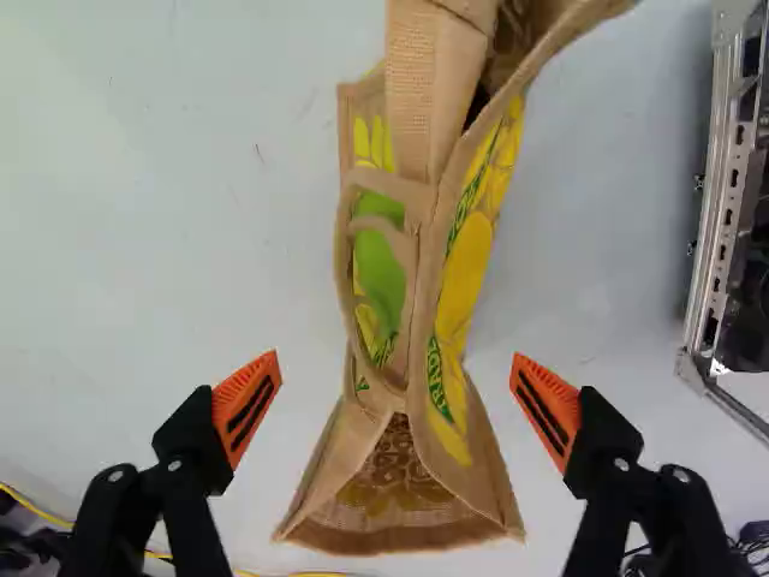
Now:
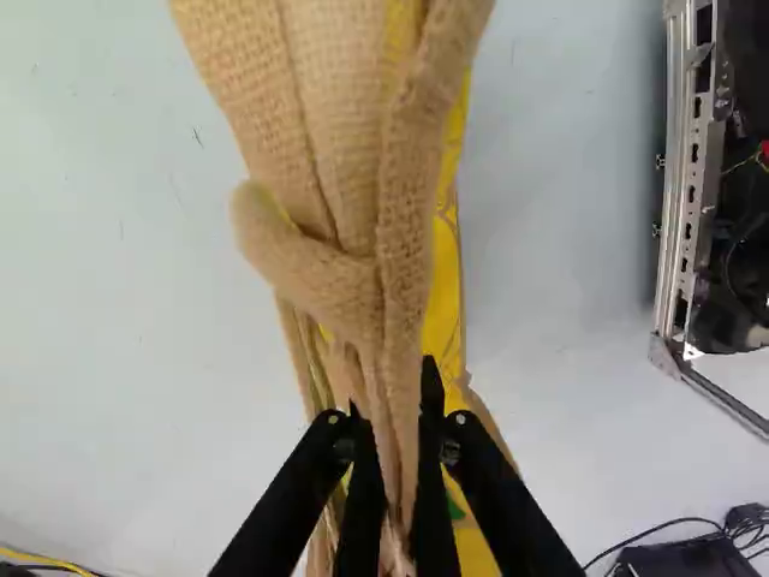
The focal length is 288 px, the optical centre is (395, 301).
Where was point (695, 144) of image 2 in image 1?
[735, 170]
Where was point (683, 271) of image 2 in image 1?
[715, 290]
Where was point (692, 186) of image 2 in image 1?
[730, 210]
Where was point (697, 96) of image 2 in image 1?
[740, 124]
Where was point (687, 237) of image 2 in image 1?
[721, 258]
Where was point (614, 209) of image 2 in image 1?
[650, 226]
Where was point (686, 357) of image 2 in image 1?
[712, 373]
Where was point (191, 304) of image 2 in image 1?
[243, 301]
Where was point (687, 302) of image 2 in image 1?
[718, 320]
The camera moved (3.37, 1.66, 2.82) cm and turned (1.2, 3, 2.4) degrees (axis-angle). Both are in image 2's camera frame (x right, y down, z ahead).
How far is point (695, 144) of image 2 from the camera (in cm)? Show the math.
In image 1: (735, 170)
Lens distortion: too large to triangulate
Estimated depth ≈ 33.1 cm
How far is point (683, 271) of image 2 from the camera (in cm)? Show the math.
In image 1: (715, 290)
Lens distortion: too large to triangulate
Estimated depth ≈ 40.2 cm
